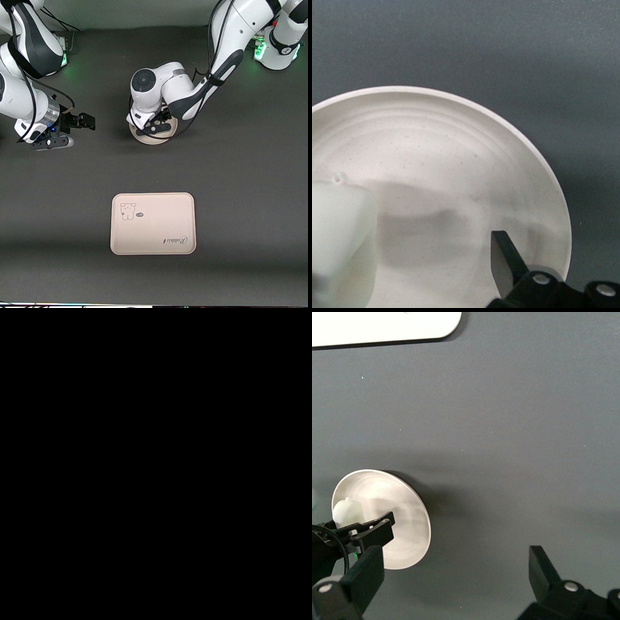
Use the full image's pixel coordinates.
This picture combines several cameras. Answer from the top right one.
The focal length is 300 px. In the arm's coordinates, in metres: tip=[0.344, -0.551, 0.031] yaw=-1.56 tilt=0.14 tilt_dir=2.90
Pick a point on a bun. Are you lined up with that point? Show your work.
Bun: at (332, 246)
Spot straight below the gripper: (408, 223)
Error right in the picture ~ -0.027 m
Error up in the picture ~ 0.024 m (measured in the arm's xy plane; from this camera angle, the point appears below the landing spot)
Picture right, in the arm's axes = (cos(yaw), sin(yaw)) = (cos(-1.56), sin(-1.56)) = (0.011, -1.000)
Picture up, in the arm's axes = (-sin(yaw), cos(yaw)) = (1.000, 0.011)
Move = error right * picture right + error up * picture up = -0.027 * (0.011, -1.000) + 0.024 * (1.000, 0.011) = (0.024, 0.027) m
Target = tip + move = (0.344, -0.551) + (0.024, 0.027) = (0.368, -0.524) m
Distance to move = sqrt(0.024**2 + 0.027**2) = 0.036 m
Lined up (within 0.02 m)? 0.036 >= 0.02, so no
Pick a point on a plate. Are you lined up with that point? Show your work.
Plate: at (429, 159)
Spot straight below the gripper: (408, 223)
Error right in the picture ~ 0.014 m
Error up in the picture ~ 0.044 m
Picture right, in the arm's axes = (cos(yaw), sin(yaw)) = (cos(-1.56), sin(-1.56)) = (0.011, -1.000)
Picture up, in the arm's axes = (-sin(yaw), cos(yaw)) = (1.000, 0.011)
Move = error right * picture right + error up * picture up = 0.014 * (0.011, -1.000) + 0.044 * (1.000, 0.011) = (0.044, -0.014) m
Target = tip + move = (0.344, -0.551) + (0.044, -0.014) = (0.388, -0.565) m
Distance to move = sqrt(0.044**2 + (-0.014)**2) = 0.046 m
Lined up (within 0.02 m)? 0.046 >= 0.02, so no
